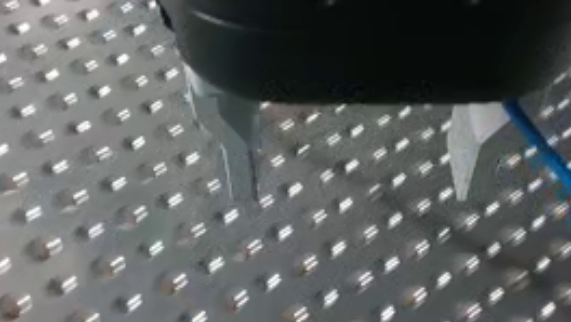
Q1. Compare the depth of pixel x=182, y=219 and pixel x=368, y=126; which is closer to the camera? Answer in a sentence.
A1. That would be pixel x=182, y=219.

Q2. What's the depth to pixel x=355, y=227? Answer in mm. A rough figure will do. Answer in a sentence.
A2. Pixel x=355, y=227 sits about 240 mm away.

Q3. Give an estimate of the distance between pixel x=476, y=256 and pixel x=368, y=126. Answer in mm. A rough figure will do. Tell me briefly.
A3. About 69 mm.

